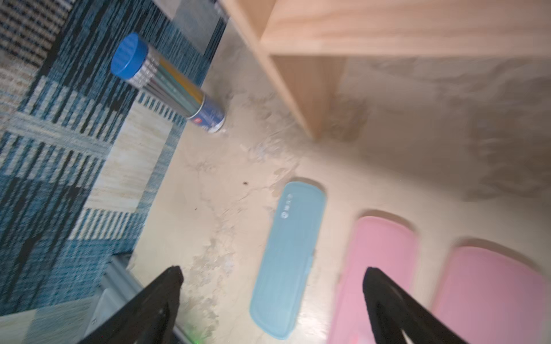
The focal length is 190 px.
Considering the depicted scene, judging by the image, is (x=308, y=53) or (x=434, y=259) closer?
(x=308, y=53)

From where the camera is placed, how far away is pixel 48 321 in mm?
429

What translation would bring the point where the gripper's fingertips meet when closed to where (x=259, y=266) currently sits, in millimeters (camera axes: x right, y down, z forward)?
(-22, 105, 240)

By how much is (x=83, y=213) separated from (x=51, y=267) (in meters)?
0.115

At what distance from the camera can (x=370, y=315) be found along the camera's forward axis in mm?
89

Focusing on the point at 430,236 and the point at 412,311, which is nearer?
the point at 412,311

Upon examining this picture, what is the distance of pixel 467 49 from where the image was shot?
0.101 m

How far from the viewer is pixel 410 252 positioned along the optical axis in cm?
25.4

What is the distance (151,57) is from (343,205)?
0.368 metres

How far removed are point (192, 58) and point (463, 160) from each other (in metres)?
0.631

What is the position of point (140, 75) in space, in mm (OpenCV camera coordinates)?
(-205, -138, 302)

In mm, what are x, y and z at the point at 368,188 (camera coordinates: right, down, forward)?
(147, 26, 293)

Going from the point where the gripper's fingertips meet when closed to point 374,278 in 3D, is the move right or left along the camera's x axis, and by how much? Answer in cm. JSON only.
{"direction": "right", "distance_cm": 4.5}

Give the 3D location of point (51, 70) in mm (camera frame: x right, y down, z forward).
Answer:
(-393, -165, 344)

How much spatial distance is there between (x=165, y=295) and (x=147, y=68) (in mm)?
331

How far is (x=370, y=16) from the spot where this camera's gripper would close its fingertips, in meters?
0.157

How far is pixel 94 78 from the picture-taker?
392mm

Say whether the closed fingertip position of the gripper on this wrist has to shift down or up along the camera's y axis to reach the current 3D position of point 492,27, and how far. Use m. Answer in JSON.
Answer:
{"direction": "up", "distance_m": 0.115}

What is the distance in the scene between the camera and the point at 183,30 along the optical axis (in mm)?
510

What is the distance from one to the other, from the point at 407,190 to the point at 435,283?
10.9 cm

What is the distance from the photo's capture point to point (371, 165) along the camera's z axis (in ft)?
0.984

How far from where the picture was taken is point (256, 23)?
15.3 centimetres

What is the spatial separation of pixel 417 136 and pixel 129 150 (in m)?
0.598

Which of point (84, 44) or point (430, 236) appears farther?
point (84, 44)

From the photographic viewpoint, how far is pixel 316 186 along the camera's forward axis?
1.073ft

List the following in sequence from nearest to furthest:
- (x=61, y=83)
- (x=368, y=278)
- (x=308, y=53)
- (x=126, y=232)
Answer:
(x=368, y=278) → (x=308, y=53) → (x=61, y=83) → (x=126, y=232)

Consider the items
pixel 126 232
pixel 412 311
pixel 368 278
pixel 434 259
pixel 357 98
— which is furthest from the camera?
pixel 126 232
